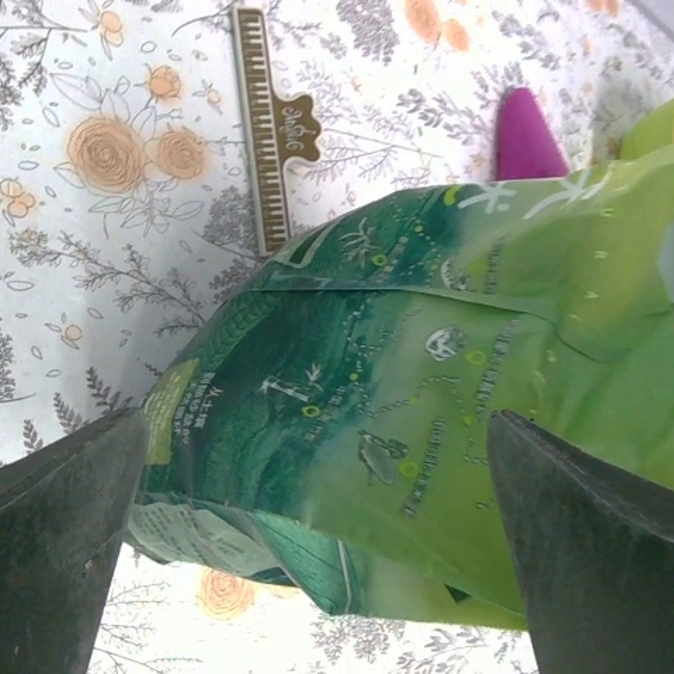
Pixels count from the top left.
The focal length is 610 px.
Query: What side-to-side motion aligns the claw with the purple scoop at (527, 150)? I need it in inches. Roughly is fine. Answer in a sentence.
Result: Taken left-right from the claw, the purple scoop at (527, 150) is located 7 in to the right.
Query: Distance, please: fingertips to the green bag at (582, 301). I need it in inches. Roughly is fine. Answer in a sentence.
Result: From the fingertips, the distance to the green bag at (582, 301) comes to 4 in.
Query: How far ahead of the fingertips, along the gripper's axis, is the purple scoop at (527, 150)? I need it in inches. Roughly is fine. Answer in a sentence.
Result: The purple scoop at (527, 150) lies ahead of the gripper tips, along the gripper axis, by 14 in.
